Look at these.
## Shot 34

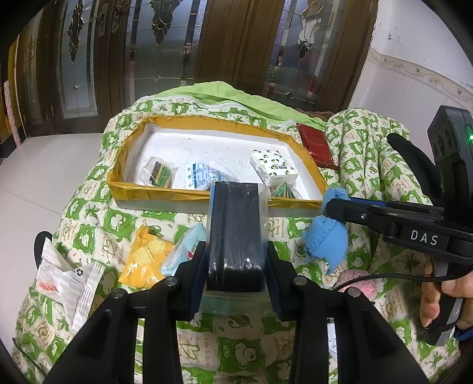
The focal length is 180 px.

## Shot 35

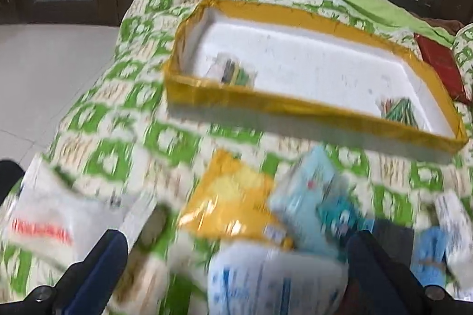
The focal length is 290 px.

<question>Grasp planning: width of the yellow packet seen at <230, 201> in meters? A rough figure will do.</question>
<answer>0.07</answer>
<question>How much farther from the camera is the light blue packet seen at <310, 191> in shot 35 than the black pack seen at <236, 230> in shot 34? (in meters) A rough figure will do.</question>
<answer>0.04</answer>
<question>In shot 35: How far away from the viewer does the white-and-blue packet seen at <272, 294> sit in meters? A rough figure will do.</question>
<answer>0.13</answer>
